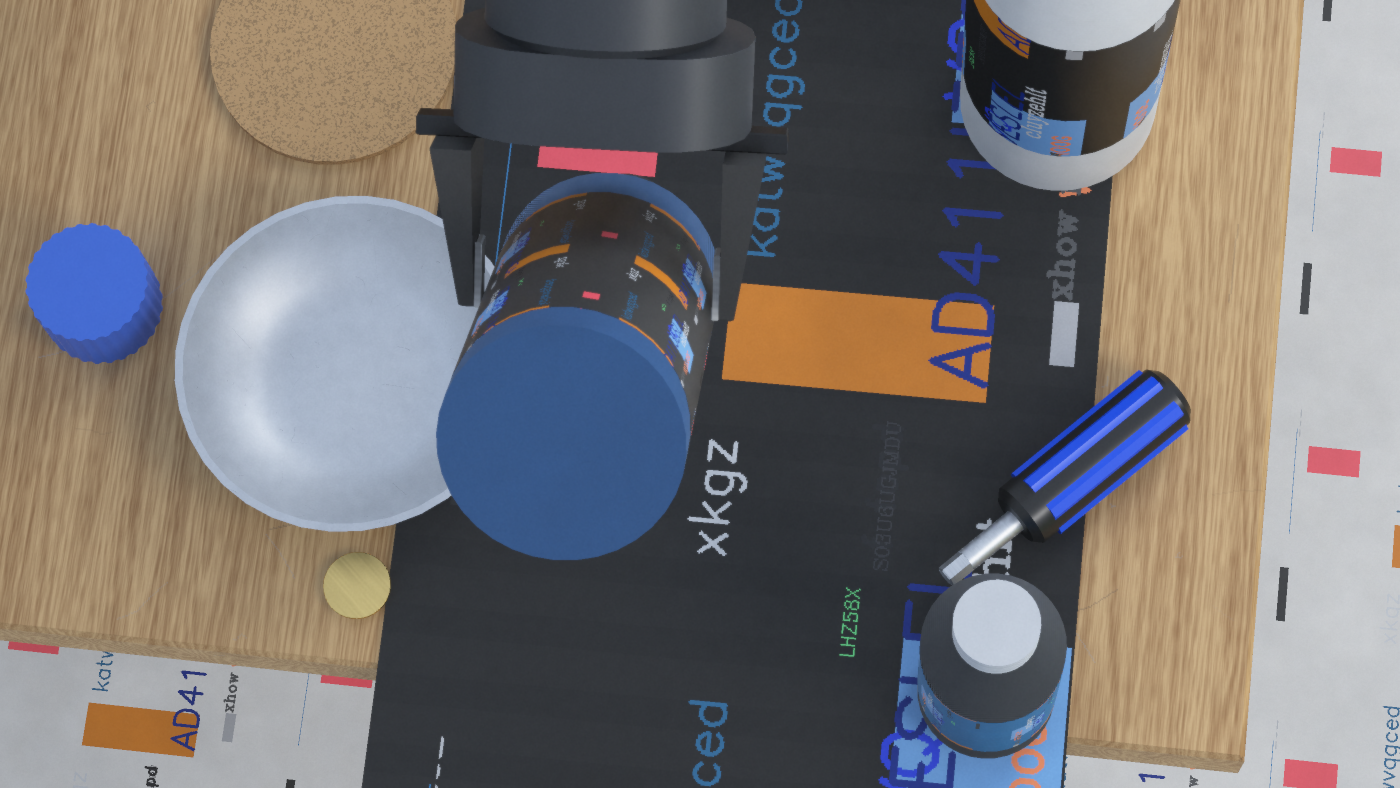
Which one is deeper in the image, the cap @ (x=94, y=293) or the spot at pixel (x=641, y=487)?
The cap @ (x=94, y=293) is further away.

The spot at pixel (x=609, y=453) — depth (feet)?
About 3.2 feet.

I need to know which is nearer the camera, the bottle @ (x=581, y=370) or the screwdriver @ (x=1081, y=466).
Should be the bottle.

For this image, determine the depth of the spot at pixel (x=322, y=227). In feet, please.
Estimated at 4.6 feet.

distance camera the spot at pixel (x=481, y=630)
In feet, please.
4.5 feet, roughly.

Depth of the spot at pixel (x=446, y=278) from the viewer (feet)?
It's 4.6 feet away.

